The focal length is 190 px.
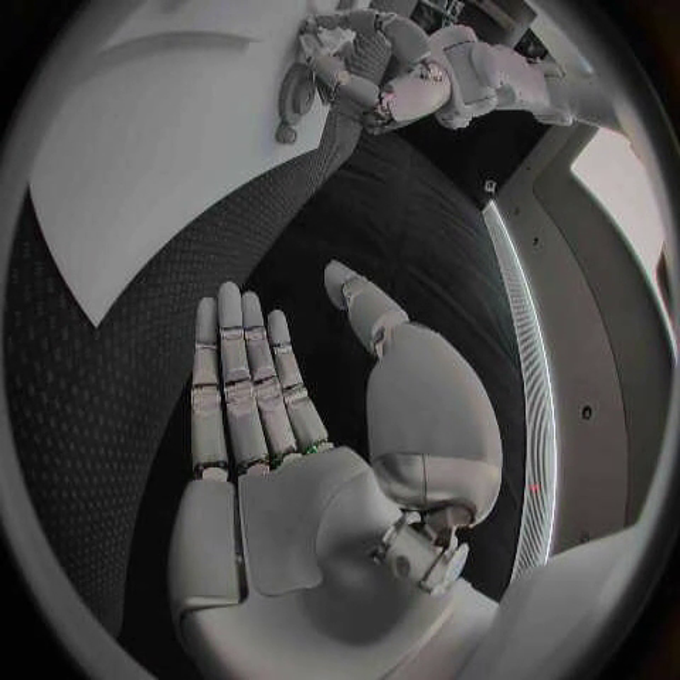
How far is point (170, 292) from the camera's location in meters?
0.135

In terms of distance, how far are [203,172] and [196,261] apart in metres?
0.074

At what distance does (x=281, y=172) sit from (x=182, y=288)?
0.190 metres

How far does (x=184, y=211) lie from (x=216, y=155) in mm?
44

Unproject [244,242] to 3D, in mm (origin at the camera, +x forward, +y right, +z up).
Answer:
(237, -127, 108)

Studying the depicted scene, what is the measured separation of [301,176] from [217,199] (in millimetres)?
225

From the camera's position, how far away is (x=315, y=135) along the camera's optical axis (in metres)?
0.252

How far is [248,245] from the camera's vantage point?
253mm

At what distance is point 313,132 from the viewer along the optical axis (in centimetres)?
24.2

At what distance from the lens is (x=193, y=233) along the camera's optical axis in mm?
134

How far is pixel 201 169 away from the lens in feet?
0.338

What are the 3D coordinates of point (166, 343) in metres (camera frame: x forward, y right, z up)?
(0.151, -0.174, -0.004)

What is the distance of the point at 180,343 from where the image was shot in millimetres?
177

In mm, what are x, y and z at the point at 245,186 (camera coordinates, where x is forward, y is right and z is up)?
(176, -101, 138)

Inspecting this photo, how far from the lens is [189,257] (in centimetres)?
14.2

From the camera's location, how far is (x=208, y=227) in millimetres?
152

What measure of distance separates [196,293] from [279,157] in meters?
0.171
